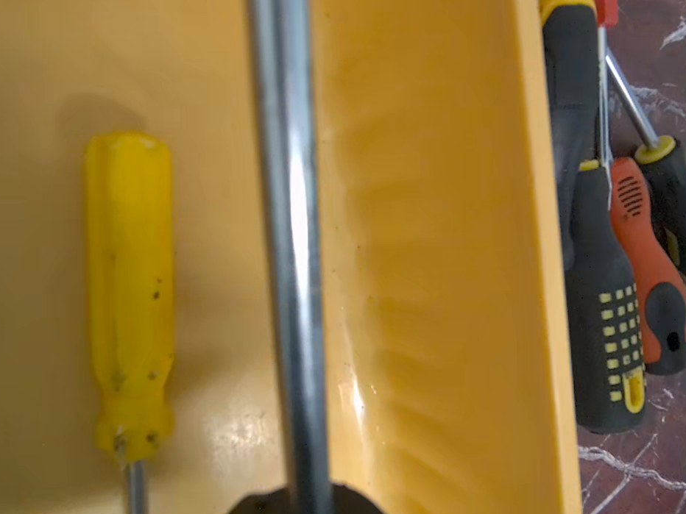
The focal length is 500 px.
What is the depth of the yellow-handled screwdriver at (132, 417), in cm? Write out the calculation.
Physical size ≈ 1.6 cm
Edges: (99, 418), (172, 416)
Apparent size = √((172 - 99)² + (418 - 416)²) = 73 px
Depth = focal length · physical size / apparent size = 500 · 1.6 / 73 = 11.0 cm
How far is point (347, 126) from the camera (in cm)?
13.3
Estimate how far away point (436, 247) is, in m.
0.119
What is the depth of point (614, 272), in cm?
17.3
